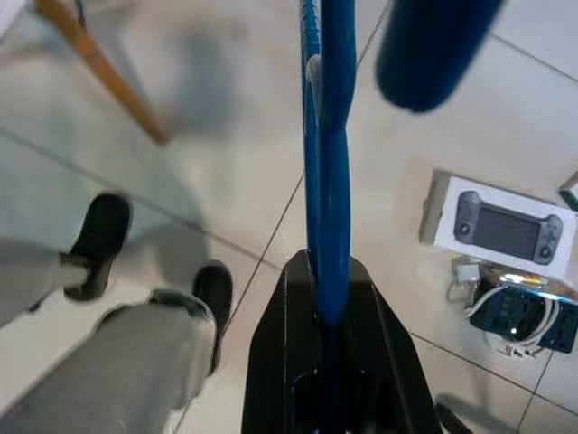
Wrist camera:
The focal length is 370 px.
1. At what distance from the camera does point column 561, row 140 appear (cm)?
66.4 cm
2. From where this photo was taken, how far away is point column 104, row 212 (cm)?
59.0 cm
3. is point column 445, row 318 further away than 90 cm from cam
No
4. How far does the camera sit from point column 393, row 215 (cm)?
63.1 cm
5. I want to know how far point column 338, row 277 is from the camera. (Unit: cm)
6.9 cm
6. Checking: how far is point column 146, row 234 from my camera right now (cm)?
61.5 cm
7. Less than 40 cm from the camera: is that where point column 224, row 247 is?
No
